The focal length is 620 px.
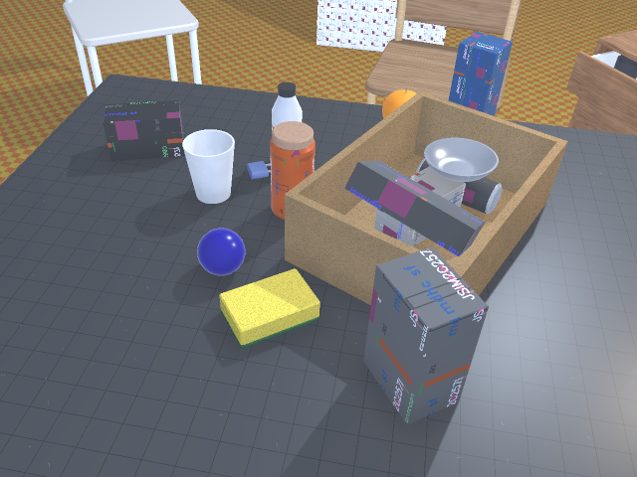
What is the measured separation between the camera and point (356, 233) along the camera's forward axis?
2.564 ft

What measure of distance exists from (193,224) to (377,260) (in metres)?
0.325

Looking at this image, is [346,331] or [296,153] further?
[296,153]

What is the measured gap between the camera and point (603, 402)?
2.406 ft

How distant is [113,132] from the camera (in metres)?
1.047

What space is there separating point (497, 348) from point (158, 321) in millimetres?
440

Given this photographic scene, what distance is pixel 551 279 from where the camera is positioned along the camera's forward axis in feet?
2.925

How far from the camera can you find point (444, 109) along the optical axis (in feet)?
3.414

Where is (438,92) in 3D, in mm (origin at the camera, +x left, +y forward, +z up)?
(-383, 1965, 465)

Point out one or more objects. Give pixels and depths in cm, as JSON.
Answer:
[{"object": "bowl", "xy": [461, 159], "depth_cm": 98.3}, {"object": "box", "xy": [143, 130], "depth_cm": 105.5}, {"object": "ball", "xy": [221, 251], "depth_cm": 83.0}]

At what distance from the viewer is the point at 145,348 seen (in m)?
0.772

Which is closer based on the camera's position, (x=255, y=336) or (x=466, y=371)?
(x=466, y=371)

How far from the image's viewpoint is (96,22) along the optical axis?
230.0 centimetres

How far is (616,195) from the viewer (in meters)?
1.056

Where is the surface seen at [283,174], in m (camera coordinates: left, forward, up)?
(0.052, 0.911, 0.095)

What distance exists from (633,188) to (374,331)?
63.6 centimetres

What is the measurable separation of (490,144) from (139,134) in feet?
1.948
